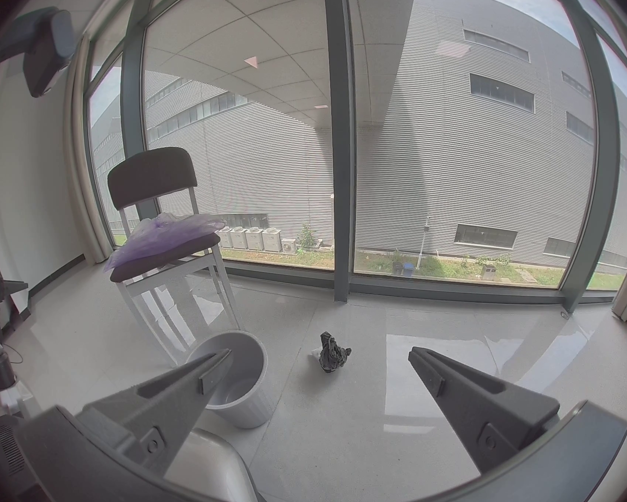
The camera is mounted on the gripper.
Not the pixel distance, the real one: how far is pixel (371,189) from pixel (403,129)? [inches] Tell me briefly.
Straight-line distance, pixel (371,189) to pixel (403,129): 11.2 inches.
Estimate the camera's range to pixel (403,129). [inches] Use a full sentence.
The camera depth at pixel (403,129) is 25.4 inches.
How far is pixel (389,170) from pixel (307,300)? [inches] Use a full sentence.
The distance separating pixel (389,170) and pixel (307,300) is roughly 27.6 inches.
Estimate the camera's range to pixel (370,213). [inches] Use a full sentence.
Looking through the camera, pixel (370,213) is about 33.1 inches away.
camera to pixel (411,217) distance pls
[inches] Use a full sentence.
Pixel (411,217) appears at a camera distance of 30.9 inches.
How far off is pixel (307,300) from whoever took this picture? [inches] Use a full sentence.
Measured from the camera, pixel (307,300) is 36.5 inches away.
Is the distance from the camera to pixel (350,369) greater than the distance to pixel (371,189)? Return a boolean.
False
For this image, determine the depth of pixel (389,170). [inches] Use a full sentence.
Seen from the camera, pixel (389,170) lies at a depth of 28.9 inches.
